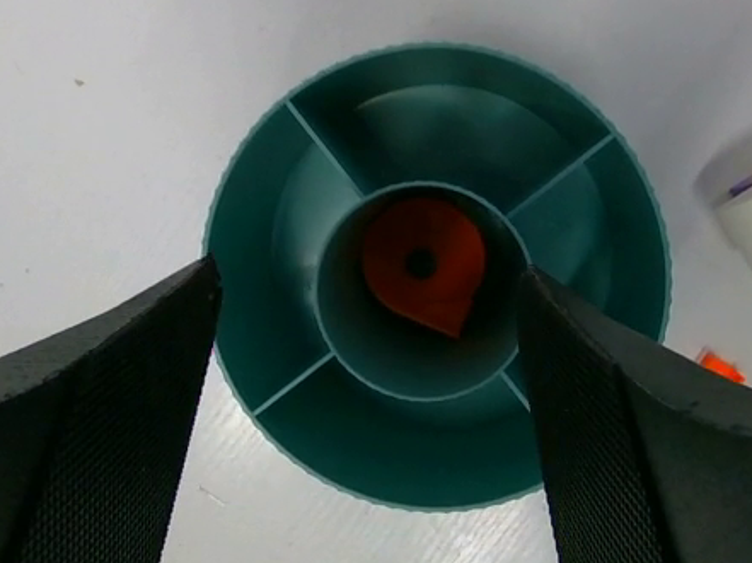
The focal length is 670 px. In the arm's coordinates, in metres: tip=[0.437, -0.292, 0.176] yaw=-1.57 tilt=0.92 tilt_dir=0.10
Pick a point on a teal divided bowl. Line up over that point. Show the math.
Teal divided bowl: at (404, 413)
Spot straight below the gripper: (405, 253)
Error right in the image ≈ -0.004 m
Error up in the image ≈ -0.069 m
Image right, in the arm's axes = (cos(yaw), sin(yaw)) = (cos(-1.57), sin(-1.57)) = (0.001, -1.000)
Image up, in the arm's axes = (-sin(yaw), cos(yaw)) = (1.000, 0.001)
Move = error right × image right + error up × image up = -0.004 × (0.001, -1.000) + (-0.069) × (1.000, 0.001) = (-0.069, 0.004) m
Goal = tip + move = (0.437, -0.292) + (-0.069, 0.004) = (0.368, -0.288) m
Length of the move = √((-0.069)² + 0.004²) = 0.069 m
Already lined up (within 0.02 m)? 0.069 ≥ 0.02, so no
